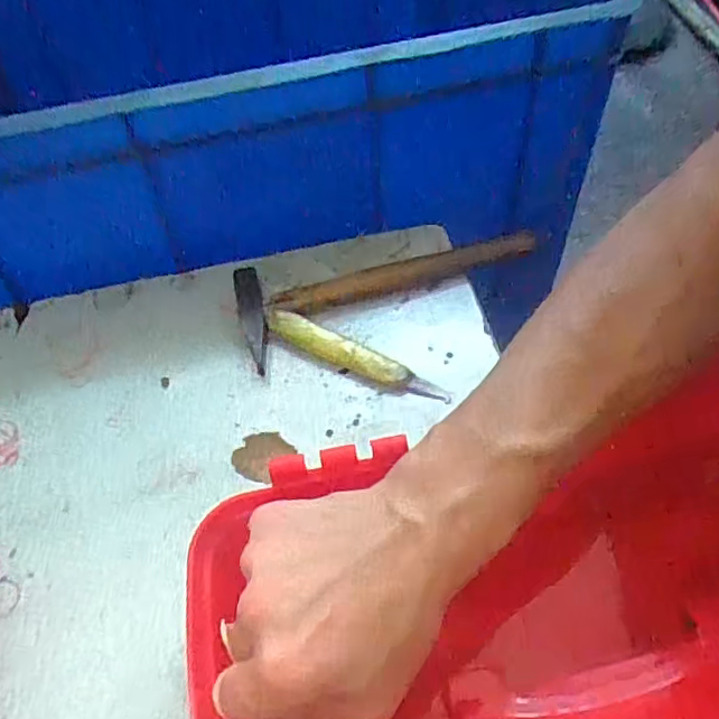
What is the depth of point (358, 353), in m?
0.434
